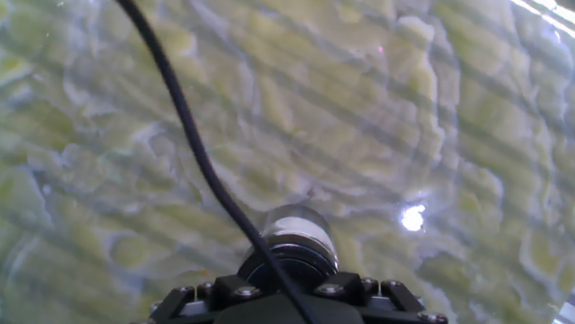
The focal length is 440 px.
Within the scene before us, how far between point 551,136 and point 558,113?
0.065ft

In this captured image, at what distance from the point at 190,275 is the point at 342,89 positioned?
0.194 metres

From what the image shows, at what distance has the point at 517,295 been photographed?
365mm

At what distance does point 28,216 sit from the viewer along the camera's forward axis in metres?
0.351

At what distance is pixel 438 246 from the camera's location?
361mm

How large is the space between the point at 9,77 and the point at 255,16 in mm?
197

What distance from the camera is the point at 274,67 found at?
0.348 metres

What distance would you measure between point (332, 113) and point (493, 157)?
13.7cm

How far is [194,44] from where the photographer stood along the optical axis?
1.134ft

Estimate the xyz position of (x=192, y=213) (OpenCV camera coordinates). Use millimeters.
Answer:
(-76, 41, 354)

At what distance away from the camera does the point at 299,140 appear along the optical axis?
35.3 cm

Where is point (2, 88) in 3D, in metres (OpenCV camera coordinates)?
(-0.221, -0.057, 0.343)

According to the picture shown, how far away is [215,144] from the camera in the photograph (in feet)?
1.151

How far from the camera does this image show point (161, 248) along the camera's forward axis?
14.00 inches

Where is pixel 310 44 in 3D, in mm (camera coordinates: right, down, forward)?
(19, -93, 348)

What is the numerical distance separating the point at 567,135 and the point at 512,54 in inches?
3.22

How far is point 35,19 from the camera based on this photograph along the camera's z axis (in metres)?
0.341

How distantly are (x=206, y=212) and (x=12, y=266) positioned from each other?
159 mm
